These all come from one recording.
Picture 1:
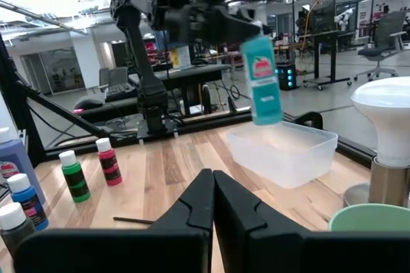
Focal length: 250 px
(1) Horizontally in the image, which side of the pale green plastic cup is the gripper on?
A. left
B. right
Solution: A
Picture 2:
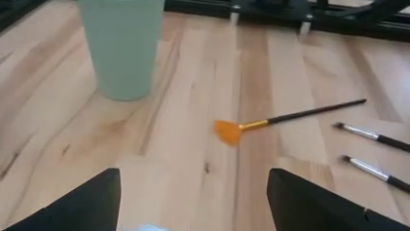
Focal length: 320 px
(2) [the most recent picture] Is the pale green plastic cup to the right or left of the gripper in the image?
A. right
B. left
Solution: B
